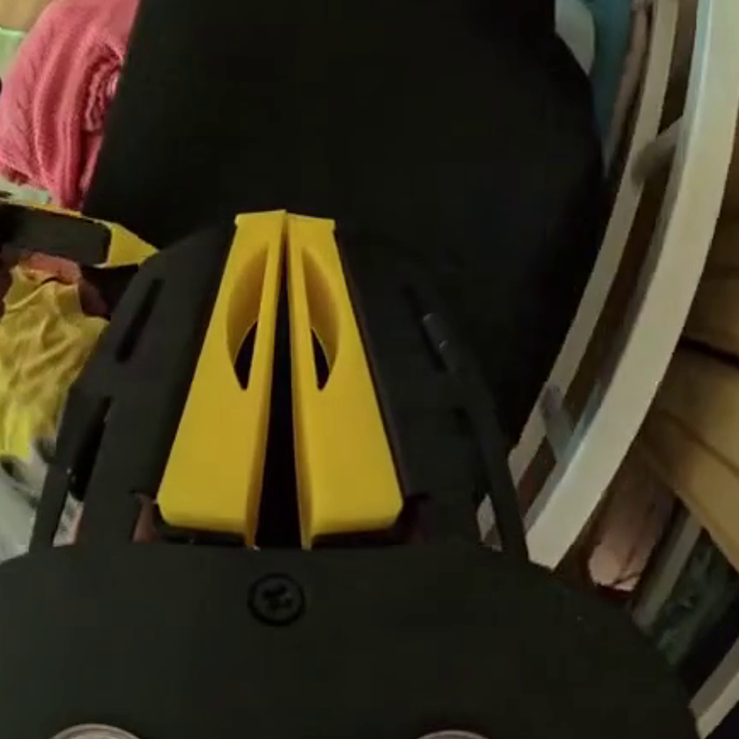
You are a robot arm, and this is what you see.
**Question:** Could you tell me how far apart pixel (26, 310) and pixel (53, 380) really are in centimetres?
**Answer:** 8.0 cm.

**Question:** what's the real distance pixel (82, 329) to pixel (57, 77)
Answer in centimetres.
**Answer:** 24.8 cm.

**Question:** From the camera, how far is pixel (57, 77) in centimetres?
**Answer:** 32.3 cm.

